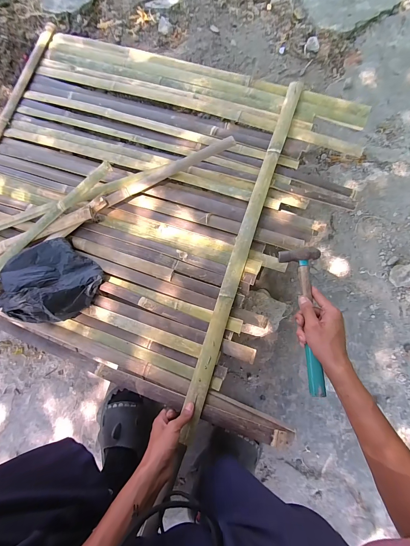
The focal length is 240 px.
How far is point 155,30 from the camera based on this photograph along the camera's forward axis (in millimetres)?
897

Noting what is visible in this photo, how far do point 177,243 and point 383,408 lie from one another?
26.82 inches

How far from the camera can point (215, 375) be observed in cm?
50.5

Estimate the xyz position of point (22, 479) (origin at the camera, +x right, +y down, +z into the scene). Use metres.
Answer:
(-0.305, 0.347, 0.368)

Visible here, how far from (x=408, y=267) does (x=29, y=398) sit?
3.544 feet

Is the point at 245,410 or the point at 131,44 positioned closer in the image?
the point at 245,410

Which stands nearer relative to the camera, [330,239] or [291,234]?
[291,234]

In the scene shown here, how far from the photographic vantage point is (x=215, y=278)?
0.564 meters

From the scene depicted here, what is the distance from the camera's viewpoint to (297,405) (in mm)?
623

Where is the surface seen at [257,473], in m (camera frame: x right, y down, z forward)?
(0.136, 0.528, 0.601)

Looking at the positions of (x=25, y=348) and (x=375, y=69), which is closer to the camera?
(x=25, y=348)

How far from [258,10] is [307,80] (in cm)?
33.3

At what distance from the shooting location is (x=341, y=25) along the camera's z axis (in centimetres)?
89.0

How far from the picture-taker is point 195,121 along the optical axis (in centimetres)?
71.8

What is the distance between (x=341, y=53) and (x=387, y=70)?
161 millimetres

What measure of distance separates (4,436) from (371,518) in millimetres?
984

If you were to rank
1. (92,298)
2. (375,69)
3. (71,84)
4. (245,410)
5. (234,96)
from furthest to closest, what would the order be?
(375,69) > (71,84) > (234,96) > (92,298) > (245,410)

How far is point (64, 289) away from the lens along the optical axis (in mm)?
529

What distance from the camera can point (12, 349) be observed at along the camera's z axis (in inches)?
26.57

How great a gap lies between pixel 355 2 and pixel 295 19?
0.681 feet

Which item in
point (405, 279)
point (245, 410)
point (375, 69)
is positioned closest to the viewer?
point (245, 410)

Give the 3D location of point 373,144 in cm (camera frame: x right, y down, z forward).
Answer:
(52.1, -39.1, 80.5)

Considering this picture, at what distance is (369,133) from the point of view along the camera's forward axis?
0.829 m
